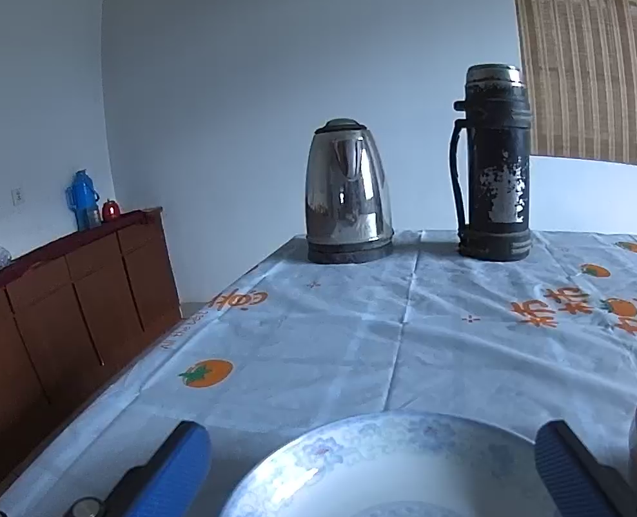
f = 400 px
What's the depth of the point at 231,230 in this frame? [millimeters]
2327 mm
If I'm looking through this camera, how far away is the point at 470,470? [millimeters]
183 mm
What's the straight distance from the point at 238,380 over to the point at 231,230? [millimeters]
2033 mm
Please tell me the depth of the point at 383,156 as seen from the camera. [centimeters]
190.7 cm
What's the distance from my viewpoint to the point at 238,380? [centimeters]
36.3 cm
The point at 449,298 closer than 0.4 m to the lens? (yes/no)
no
